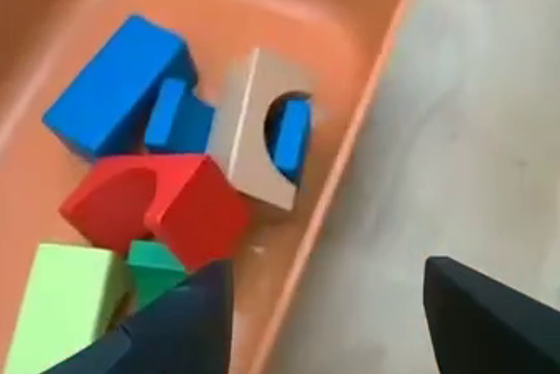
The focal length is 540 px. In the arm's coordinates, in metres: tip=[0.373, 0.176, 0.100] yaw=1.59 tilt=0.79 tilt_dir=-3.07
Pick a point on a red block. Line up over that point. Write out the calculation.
Red block: at (162, 195)
Going straight down, the gripper lands at: (323, 363)
Error right in the picture: about -0.050 m
Error up in the picture: about 0.044 m
Picture right, in the arm's axes = (cos(yaw), sin(yaw)) = (cos(1.59), sin(1.59)) = (-0.019, 1.000)
Picture up, in the arm's axes = (-sin(yaw), cos(yaw)) = (-1.000, -0.019)
Move = error right * picture right + error up * picture up = -0.050 * (-0.019, 1.000) + 0.044 * (-1.000, -0.019) = (-0.043, -0.051) m
Goal = tip + move = (0.373, 0.176) + (-0.043, -0.051) = (0.330, 0.125) m
Length of the move = sqrt((-0.043)^2 + (-0.051)^2) = 0.067 m
Lined up before the move (within 0.02 m)? 0.067 >= 0.02, so no
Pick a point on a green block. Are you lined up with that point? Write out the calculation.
Green block: at (76, 280)
Going straight down, the gripper lands at: (323, 363)
Error right in the picture: about -0.088 m
Error up in the picture: about 0.026 m
Picture right, in the arm's axes = (cos(yaw), sin(yaw)) = (cos(1.59), sin(1.59)) = (-0.019, 1.000)
Picture up, in the arm's axes = (-sin(yaw), cos(yaw)) = (-1.000, -0.019)
Move = error right * picture right + error up * picture up = -0.088 * (-0.019, 1.000) + 0.026 * (-1.000, -0.019) = (-0.024, -0.088) m
Goal = tip + move = (0.373, 0.176) + (-0.024, -0.088) = (0.349, 0.088) m
Length of the move = sqrt((-0.024)^2 + (-0.088)^2) = 0.091 m
Lined up (within 0.02 m)? 0.091 >= 0.02, so no
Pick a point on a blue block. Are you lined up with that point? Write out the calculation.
Blue block: at (99, 111)
Going straight down, the gripper lands at: (323, 363)
Error right in the picture: about -0.087 m
Error up in the picture: about 0.095 m
Picture right, in the arm's axes = (cos(yaw), sin(yaw)) = (cos(1.59), sin(1.59)) = (-0.019, 1.000)
Picture up, in the arm's axes = (-sin(yaw), cos(yaw)) = (-1.000, -0.019)
Move = error right * picture right + error up * picture up = -0.087 * (-0.019, 1.000) + 0.095 * (-1.000, -0.019) = (-0.093, -0.089) m
Goal = tip + move = (0.373, 0.176) + (-0.093, -0.089) = (0.280, 0.087) m
Length of the move = sqrt((-0.093)^2 + (-0.089)^2) = 0.129 m
Lined up (within 0.02 m)? 0.129 >= 0.02, so no
